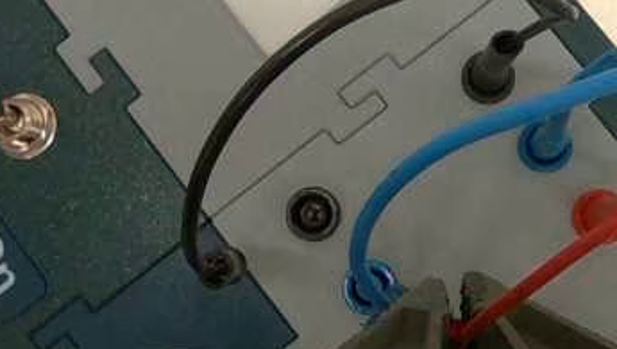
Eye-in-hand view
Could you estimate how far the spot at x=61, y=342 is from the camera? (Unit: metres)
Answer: 0.200 metres
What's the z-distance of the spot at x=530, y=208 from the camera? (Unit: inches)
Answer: 7.3 inches
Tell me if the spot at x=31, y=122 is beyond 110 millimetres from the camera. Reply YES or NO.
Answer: YES
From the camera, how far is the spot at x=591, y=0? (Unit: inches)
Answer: 10.8 inches
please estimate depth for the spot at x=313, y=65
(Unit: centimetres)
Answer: 19.9 centimetres
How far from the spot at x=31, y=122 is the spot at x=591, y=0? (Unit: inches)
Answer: 7.8 inches
